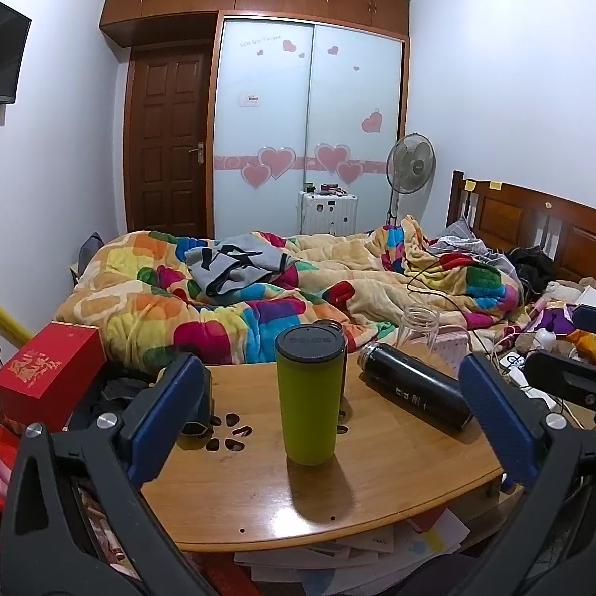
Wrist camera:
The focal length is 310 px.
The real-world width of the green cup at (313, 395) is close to 6.1 cm.
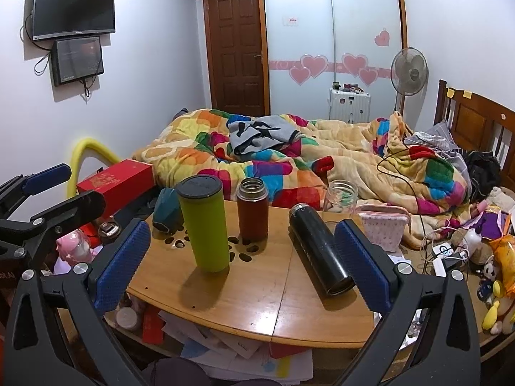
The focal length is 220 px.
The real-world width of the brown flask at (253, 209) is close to 5.7 cm.
